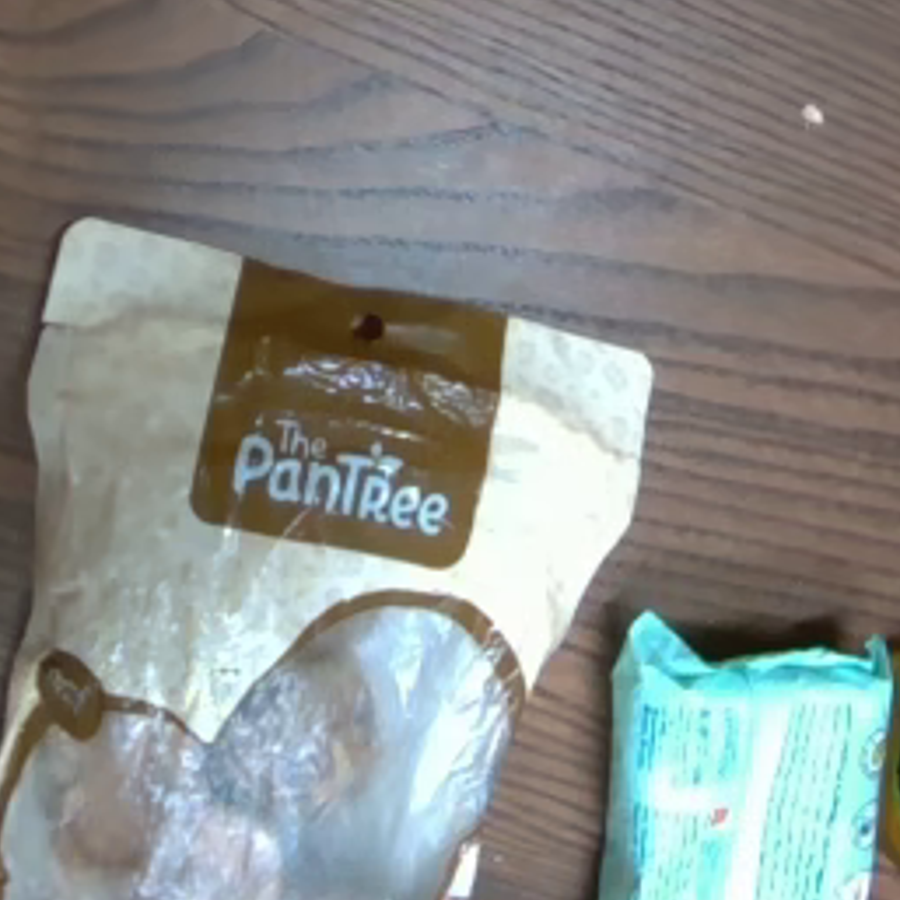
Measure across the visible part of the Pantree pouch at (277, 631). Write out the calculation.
Physical span ~ 12.6 cm
Endpoints: (37, 585), (529, 680)
Apparent span = sqrt((529 - 37)**2 + (680 - 585)**2) = 501 px
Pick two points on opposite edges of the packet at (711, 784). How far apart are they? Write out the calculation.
Physical span ~ 6.9 cm
Endpoints: (613, 776), (878, 798)
Apparent span = sqrt((878 - 613)**2 + (798 - 776)**2) = 266 px
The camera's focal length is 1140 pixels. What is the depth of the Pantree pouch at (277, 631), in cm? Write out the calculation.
Depth = focal length * physical span / apparent span = 1140 * 12.6 / 501 = 28.7 cm
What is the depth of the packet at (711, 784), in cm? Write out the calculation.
Depth = focal length * physical span / apparent span = 1140 * 6.9 / 266 = 29.6 cm
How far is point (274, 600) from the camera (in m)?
0.265
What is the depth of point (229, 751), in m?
0.267
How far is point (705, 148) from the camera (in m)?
0.308
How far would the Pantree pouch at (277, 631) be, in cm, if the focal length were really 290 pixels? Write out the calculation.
Depth = focal length * physical span / apparent span = 290 * 12.6 / 501 = 7.3 cm
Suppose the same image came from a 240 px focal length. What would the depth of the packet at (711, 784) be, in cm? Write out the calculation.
Depth = focal length * physical span / apparent span = 240 * 6.9 / 266 = 6.2 cm
